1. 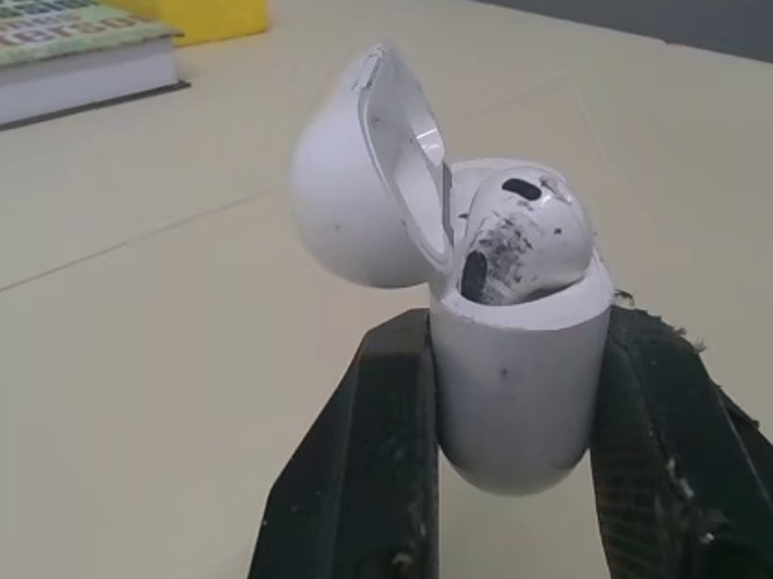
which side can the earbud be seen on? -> right
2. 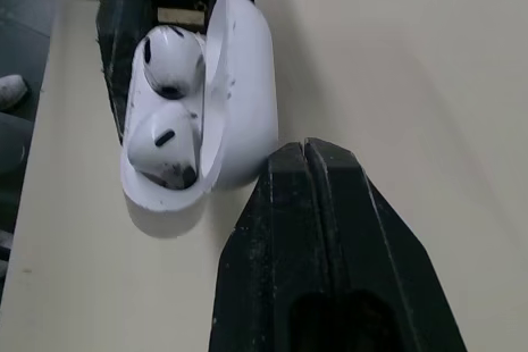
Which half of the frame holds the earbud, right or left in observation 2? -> left
